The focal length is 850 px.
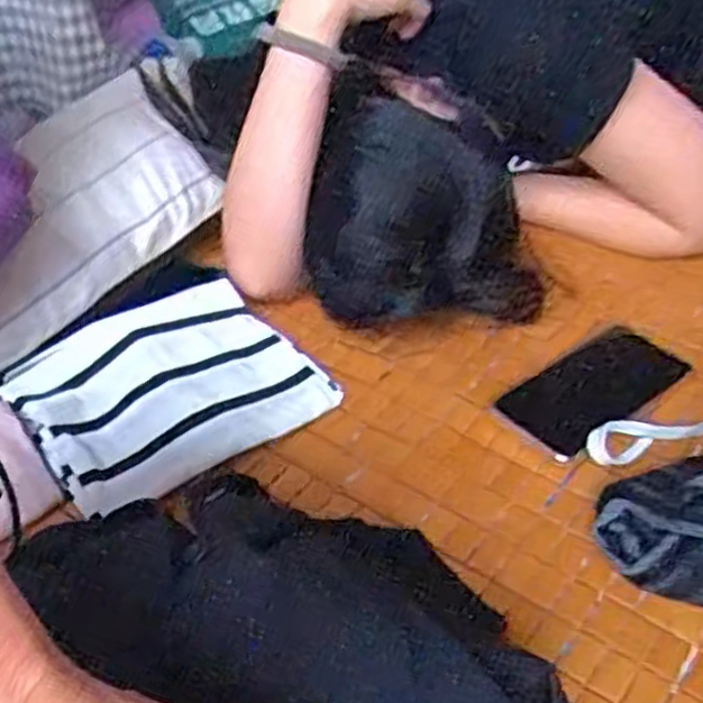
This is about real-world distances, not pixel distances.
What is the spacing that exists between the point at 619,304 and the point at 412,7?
309 millimetres

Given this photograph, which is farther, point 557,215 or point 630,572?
point 557,215

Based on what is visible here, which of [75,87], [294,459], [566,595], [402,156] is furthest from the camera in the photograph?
[75,87]

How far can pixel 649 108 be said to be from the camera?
0.911 m

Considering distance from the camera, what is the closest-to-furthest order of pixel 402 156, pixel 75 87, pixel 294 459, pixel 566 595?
pixel 566 595, pixel 294 459, pixel 402 156, pixel 75 87

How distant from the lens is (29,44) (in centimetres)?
85.8

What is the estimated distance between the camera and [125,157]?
2.485 ft

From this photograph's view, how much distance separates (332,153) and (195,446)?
0.278 m

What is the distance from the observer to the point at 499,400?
0.688 meters

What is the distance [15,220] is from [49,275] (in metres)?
0.071

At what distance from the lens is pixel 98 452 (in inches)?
22.84

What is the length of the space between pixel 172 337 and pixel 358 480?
18.0 centimetres

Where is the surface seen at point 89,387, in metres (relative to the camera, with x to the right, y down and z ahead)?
(-0.199, 0.027, 0.627)

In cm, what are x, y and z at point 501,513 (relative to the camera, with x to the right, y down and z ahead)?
(10.4, 11.7, 61.5)

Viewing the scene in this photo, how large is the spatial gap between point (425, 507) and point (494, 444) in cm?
8.5

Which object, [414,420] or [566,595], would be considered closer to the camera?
[566,595]

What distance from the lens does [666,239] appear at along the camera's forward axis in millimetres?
870

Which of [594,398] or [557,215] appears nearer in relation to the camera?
[594,398]

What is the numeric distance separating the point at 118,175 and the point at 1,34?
0.814 ft

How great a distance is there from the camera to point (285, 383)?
664 mm

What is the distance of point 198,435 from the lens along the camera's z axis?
60.8 cm

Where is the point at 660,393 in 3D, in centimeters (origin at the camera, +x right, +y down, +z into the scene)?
(23.0, 3.6, 69.1)

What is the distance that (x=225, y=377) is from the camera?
0.645 m
